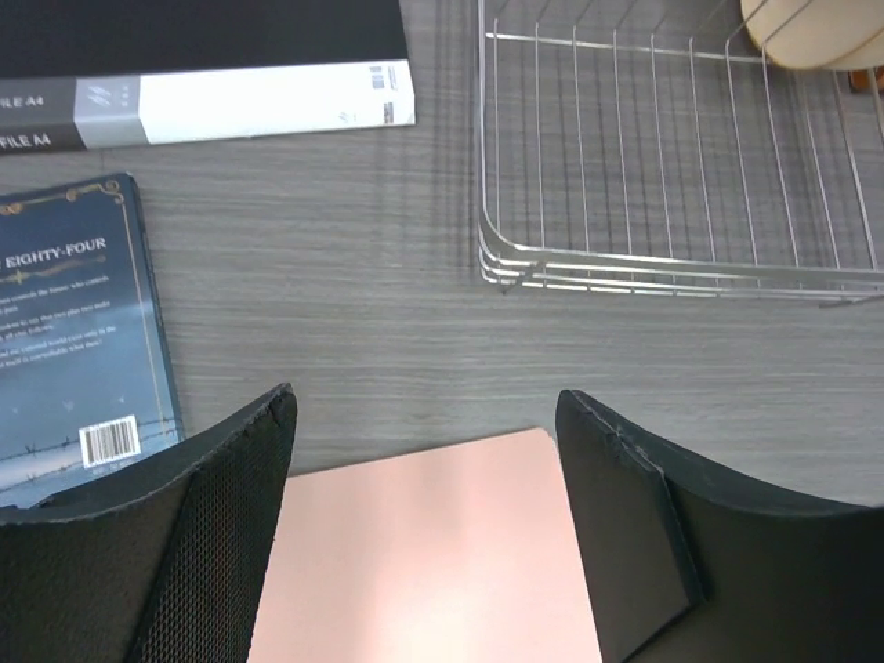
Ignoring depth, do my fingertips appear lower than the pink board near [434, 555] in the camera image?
No.
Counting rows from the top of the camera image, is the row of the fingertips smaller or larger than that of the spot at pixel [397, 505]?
Smaller.
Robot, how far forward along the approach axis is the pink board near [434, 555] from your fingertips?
2.0 centimeters.
